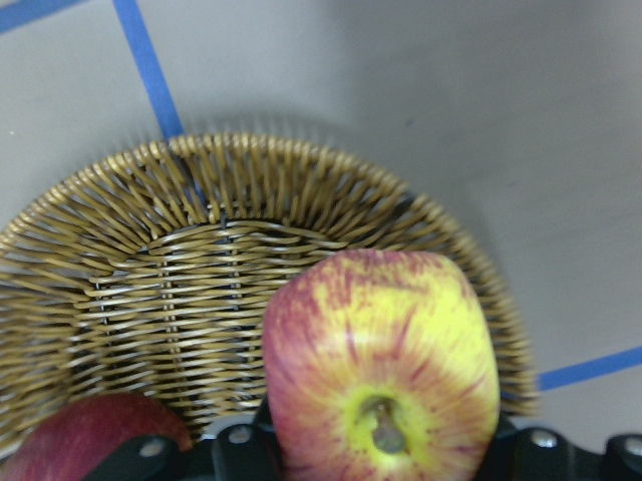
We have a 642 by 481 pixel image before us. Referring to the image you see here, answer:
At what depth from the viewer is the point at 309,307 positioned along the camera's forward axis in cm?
11.3

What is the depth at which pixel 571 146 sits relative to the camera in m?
0.210

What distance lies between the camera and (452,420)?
0.111m

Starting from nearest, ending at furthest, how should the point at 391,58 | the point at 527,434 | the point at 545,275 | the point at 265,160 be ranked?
the point at 527,434
the point at 265,160
the point at 391,58
the point at 545,275

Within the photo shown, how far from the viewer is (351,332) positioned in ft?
0.353

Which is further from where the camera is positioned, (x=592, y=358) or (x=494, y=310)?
(x=592, y=358)

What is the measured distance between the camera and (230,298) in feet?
0.731

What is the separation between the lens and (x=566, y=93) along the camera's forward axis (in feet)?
0.672

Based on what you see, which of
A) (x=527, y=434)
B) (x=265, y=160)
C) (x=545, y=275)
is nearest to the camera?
(x=527, y=434)

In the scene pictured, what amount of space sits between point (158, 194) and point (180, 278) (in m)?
0.043

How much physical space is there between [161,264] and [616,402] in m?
0.237

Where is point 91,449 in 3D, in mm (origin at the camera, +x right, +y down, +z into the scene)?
(-89, 79, 175)

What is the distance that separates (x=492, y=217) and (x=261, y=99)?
0.118 m

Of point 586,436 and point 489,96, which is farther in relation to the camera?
point 586,436

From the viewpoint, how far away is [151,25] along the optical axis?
0.658ft

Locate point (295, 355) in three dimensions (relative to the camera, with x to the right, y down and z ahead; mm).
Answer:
(-8, 27, 110)

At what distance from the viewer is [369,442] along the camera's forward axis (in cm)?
11.5

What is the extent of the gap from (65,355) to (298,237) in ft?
0.411

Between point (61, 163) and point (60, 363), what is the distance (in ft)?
0.309

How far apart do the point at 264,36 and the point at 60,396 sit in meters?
0.192

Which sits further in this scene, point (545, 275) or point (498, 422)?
point (545, 275)

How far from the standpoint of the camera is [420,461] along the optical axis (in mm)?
115

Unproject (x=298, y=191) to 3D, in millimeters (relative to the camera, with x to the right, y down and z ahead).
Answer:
(-13, -20, 194)
